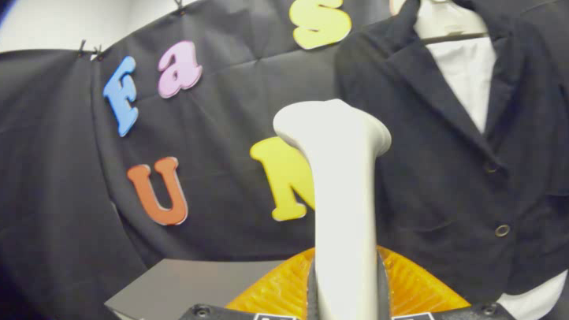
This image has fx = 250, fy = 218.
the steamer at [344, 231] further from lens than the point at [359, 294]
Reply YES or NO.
YES
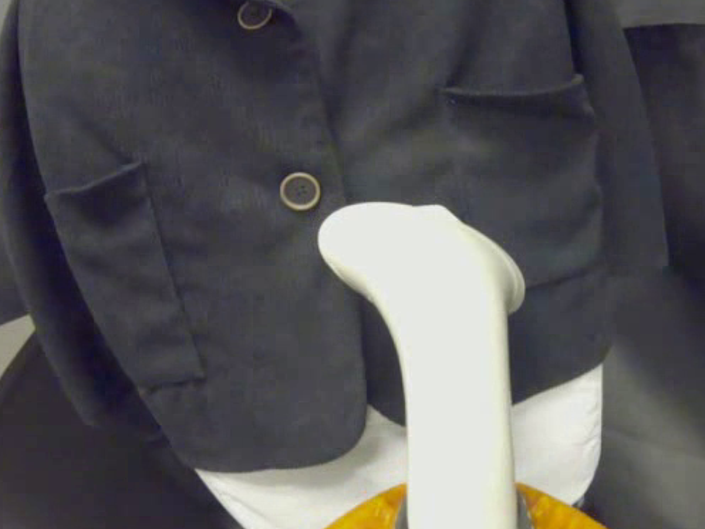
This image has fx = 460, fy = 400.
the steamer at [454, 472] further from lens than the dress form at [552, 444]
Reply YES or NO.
NO
